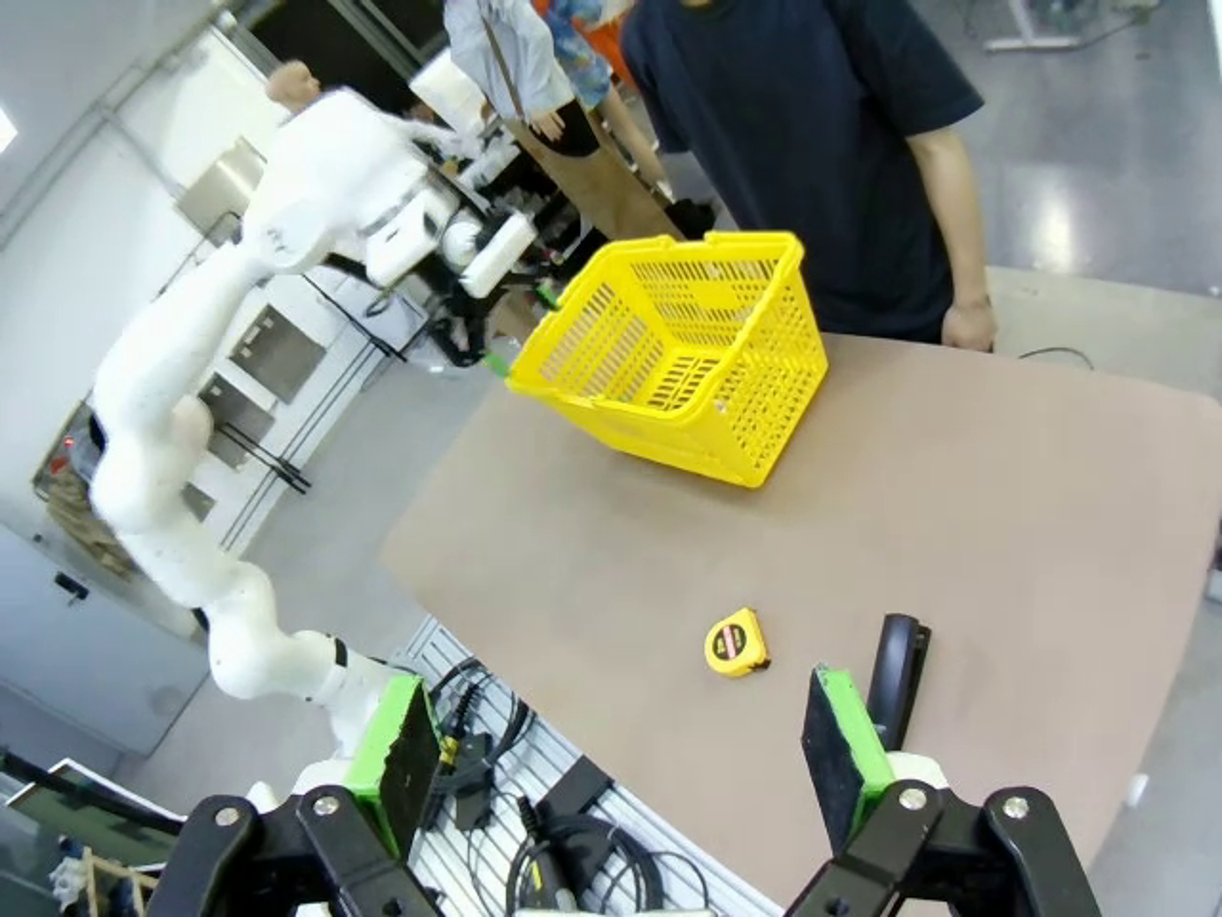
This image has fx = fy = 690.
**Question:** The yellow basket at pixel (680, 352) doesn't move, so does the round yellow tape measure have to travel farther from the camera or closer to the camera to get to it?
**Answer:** farther

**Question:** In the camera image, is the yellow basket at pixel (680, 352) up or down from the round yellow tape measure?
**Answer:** up

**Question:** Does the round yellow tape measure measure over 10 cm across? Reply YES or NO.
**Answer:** NO

